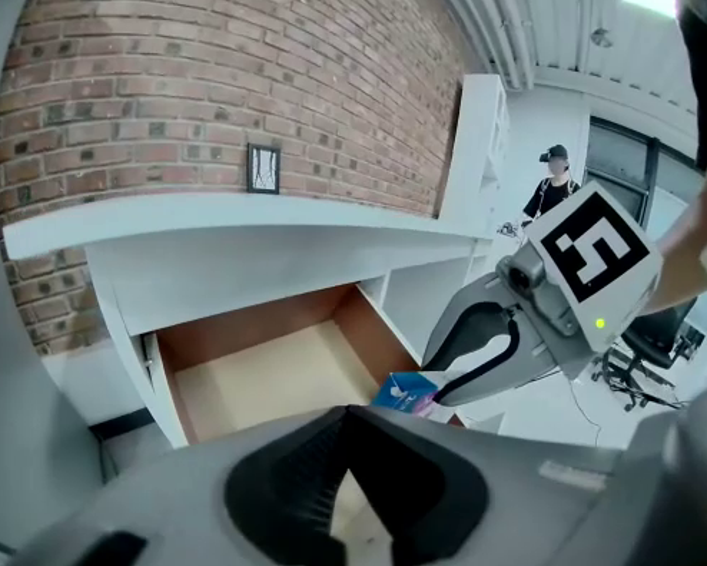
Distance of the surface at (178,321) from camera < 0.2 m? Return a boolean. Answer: true
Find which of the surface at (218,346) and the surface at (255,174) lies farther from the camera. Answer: the surface at (255,174)
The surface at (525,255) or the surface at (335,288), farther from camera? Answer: the surface at (335,288)
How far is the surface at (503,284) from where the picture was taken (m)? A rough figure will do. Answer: 0.17 m
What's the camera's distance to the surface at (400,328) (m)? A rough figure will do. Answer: 0.93 m
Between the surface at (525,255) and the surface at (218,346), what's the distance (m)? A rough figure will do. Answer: 0.33 m
